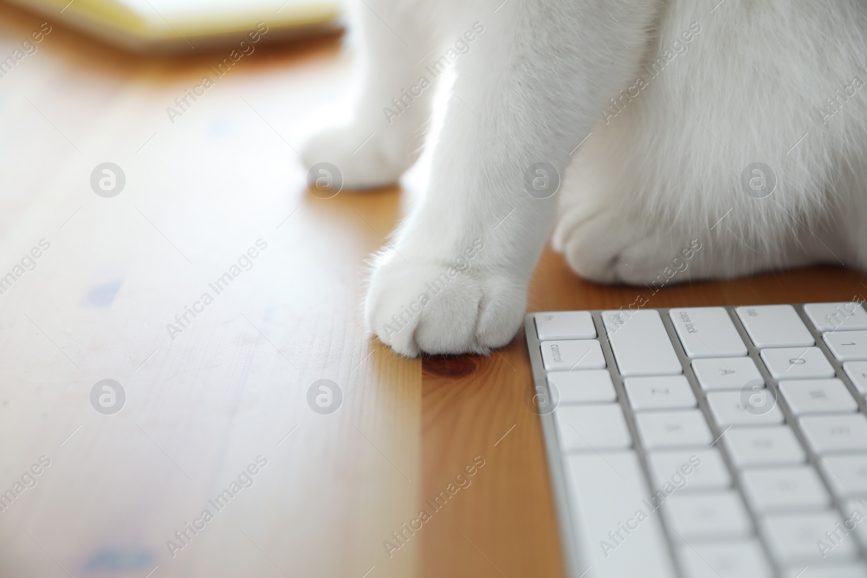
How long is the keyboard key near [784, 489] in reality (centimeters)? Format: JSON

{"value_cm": 1.7}

